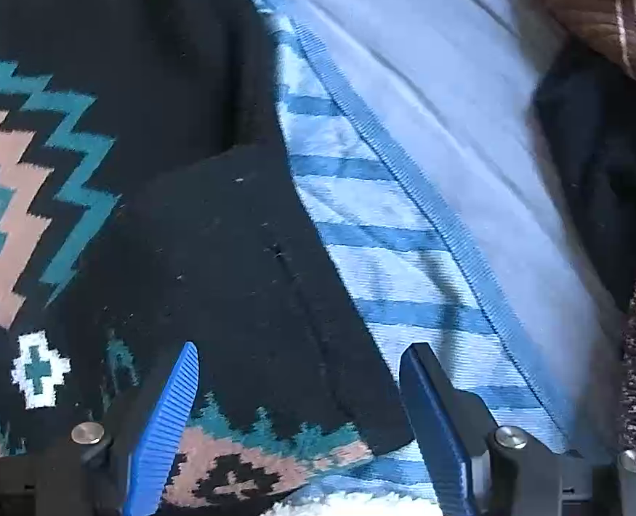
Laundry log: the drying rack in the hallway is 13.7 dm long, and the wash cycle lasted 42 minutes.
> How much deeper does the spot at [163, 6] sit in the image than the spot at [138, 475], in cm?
Around 18.5cm deeper.
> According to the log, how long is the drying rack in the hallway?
The drying rack in the hallway is 13.7 dm long.
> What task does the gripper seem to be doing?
It seems to be handling or picking up clothes, perhaps to sort or fold them.
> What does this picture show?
A gripper with two blue-padded fingers is held over a pile of clothes or fabrics, including a black patterned knit and a blue striped piece.
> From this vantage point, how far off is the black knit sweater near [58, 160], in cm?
25.5cm from the camera.
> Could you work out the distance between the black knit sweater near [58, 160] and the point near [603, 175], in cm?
About 32.7cm apart.
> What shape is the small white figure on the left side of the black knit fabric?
It is a stepped cross shape.
